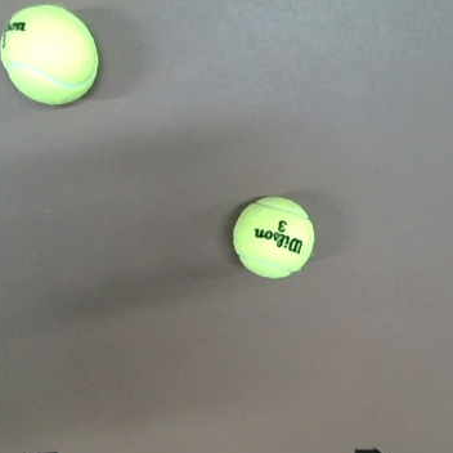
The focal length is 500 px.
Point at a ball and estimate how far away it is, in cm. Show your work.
Pixel: (48, 45)
Edges: (9, 74), (91, 34)
Size in the image = √((91 - 9)² + (74 - 34)²) = 91 px
Physical size ≈ 6.5 cm
Distance = focal length · physical size / size in the image = 500 · 6.5 / 91 = 35.7 cm
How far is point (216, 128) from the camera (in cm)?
42.3
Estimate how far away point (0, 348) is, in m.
0.493
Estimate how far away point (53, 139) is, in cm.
42.2
